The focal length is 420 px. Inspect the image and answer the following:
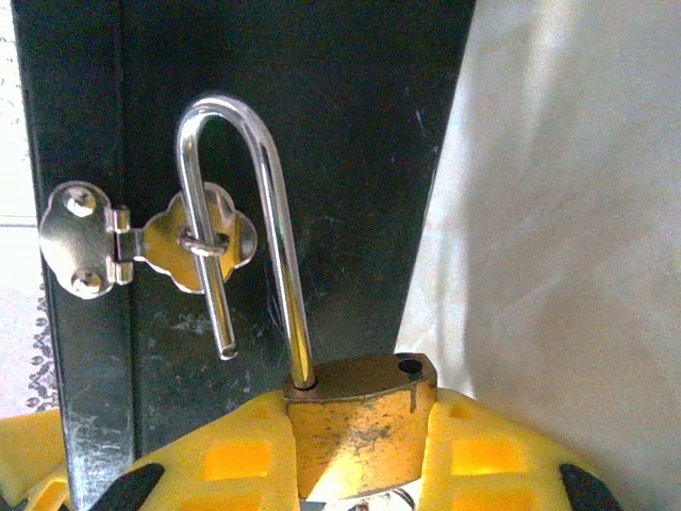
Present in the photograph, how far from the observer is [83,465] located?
0.319 ft

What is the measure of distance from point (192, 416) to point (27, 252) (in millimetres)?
747

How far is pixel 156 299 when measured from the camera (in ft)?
0.280

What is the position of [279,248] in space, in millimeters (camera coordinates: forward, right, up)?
(77, -11, 2)

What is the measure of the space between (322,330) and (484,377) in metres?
0.041

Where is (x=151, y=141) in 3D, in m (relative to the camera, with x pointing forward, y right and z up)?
(0.073, -0.033, 0.021)

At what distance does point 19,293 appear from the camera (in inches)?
25.49

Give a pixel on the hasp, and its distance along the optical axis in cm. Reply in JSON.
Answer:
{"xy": [171, 243], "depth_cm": 7.8}

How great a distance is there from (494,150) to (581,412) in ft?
0.175

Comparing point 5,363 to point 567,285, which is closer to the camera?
point 567,285

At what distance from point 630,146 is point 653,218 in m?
0.012

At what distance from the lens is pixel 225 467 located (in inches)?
2.53

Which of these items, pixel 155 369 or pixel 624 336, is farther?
pixel 155 369

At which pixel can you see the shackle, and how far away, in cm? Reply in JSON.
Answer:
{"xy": [285, 257], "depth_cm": 7.7}

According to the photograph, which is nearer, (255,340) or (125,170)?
(125,170)

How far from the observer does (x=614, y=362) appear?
0.066 m

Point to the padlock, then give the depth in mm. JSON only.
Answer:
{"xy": [356, 421], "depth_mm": 79}

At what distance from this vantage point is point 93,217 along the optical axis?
0.234ft

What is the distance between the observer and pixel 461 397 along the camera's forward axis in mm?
87

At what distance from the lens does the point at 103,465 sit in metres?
0.099
